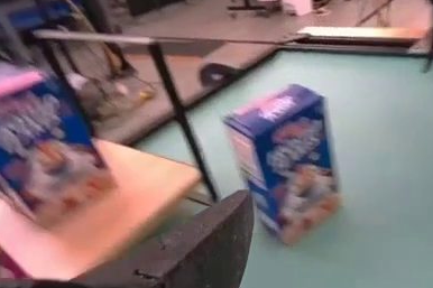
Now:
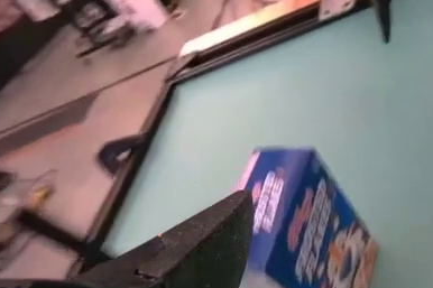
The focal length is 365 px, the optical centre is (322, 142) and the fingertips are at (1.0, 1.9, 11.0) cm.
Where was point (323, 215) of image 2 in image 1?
[308, 143]
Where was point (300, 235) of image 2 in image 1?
[285, 139]
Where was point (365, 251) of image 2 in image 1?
[328, 196]
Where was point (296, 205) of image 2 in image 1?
[291, 120]
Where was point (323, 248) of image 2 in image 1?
[297, 163]
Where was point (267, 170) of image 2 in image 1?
[289, 95]
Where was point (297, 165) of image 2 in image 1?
[309, 102]
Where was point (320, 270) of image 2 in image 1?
[285, 174]
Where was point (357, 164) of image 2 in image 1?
[363, 155]
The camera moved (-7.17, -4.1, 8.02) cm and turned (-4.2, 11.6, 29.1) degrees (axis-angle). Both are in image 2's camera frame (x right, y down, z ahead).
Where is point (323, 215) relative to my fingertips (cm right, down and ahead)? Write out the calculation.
Match in image 1: (308, 143)
Lens distortion: small
With the camera's turn undone = (308, 143) rotated by (4.2, -11.6, -29.1) degrees = (231, 143)
Parallax in x = 231 - 323 = -92 px
Pixels from centre = 231 - 322 = -91 px
Depth = (focal length * move right - pixels from centre * move ahead) / parallax = (365 * (-7.17) - (-91) * 8.02) / (-92) = (-2617.05 - (-729.82)) / (-92) = -1887.23 / (-92) = 20.5 cm
Right of the camera = (x - centre x) * depth / focal length = (323 - 322) * 20.5 / 365 = 0.1 cm
Down from the camera = (y - centre y) * depth / focal length = (215 - 142) * 20.5 / 365 = 4.1 cm
From the fingertips = (right, down, depth) - fingertips = (0.1, 4.1, 20.5) - (1.0, 1.9, 11.0) = (-0.9, 2.2, 9.5) cm
Between the fingers? no
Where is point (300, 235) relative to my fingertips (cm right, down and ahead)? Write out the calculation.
Match in image 1: (285, 139)
Lens distortion: small
With the camera's turn undone = (285, 139) rotated by (4.2, -11.6, -29.1) degrees = (207, 151)
Parallax in x = 207 - 300 = -93 px
Pixels from centre = 207 - 322 = -115 px
Depth = (focal length * move right - pixels from centre * move ahead) / parallax = (365 * (-7.17) - (-115) * 8.02) / (-93) = (-2617.05 - (-922.3)) / (-93) = -1694.75 / (-93) = 18.2 cm
Right of the camera = (x - centre x) * depth / focal length = (300 - 322) * 18.2 / 365 = -1.1 cm
Down from the camera = (y - centre y) * depth / focal length = (235 - 142) * 18.2 / 365 = 4.6 cm
From the fingertips = (right, down, depth) - fingertips = (-1.1, 4.6, 18.2) - (1.0, 1.9, 11.0) = (-2.1, 2.7, 7.2) cm
Between the fingers? no
